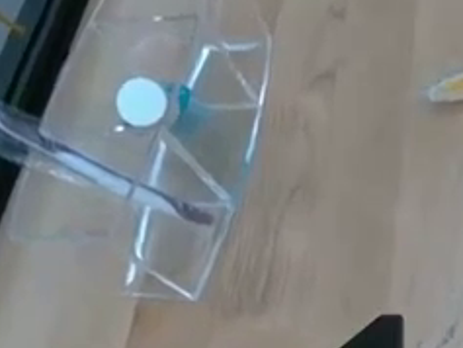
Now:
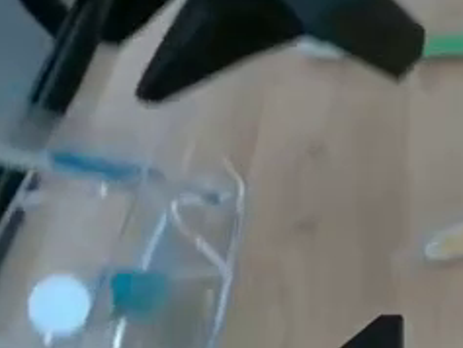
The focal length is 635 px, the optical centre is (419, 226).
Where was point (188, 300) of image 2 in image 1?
[225, 128]
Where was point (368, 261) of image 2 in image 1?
[380, 102]
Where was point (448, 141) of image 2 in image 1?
[451, 10]
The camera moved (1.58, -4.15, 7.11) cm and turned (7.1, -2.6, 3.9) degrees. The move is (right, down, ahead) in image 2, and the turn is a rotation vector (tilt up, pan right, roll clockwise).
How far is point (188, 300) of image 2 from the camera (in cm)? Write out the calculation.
Match in image 1: (225, 128)
Lens distortion: small
Without the rotation = (225, 128) rotated by (-7.1, 2.6, -3.9) degrees = (254, 220)
Parallax in y = 220 - 300 = -80 px
Pixels from centre = 220 - 226 = -6 px
Depth = (focal length × move down - pixels from centre × move ahead) / parallax = (635 × (-4.15) - (-6) × 7.11) / (-80) = (-2635.25 - (-42.66)) / (-80) = -2592.59 / (-80) = 32.4 cm
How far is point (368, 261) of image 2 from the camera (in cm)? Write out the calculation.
Match in image 1: (380, 102)
Lens distortion: small
Without the rotation = (380, 102) rotated by (-7.1, 2.6, -3.9) degrees = (404, 184)
Parallax in y = 184 - 261 = -77 px
Pixels from centre = 184 - 226 = -42 px
Depth = (focal length × move down - pixels from centre × move ahead) / parallax = (635 × (-4.15) - (-42) × 7.11) / (-77) = (-2635.25 - (-298.62)) / (-77) = -2336.63 / (-77) = 30.3 cm
